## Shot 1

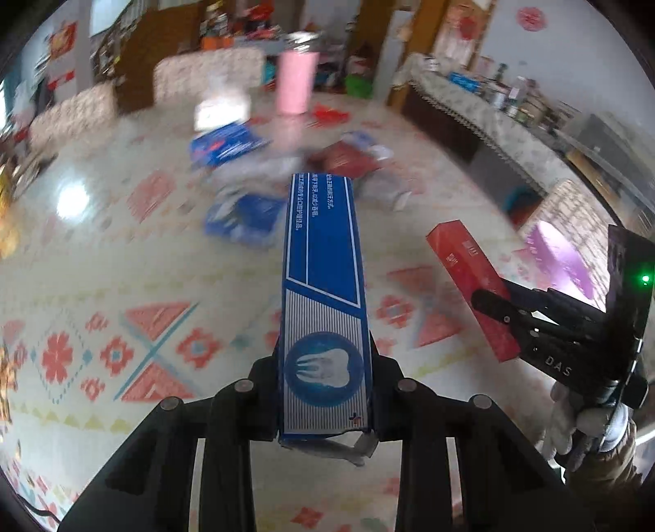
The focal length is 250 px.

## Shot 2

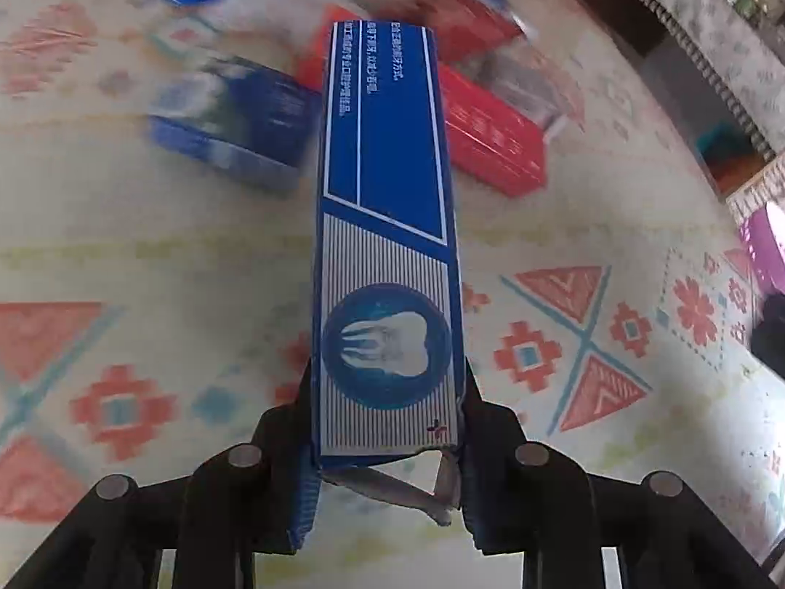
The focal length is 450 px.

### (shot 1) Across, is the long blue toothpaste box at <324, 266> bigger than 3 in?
no

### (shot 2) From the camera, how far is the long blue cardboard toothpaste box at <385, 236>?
It's roughly 3.9 in from the lens.

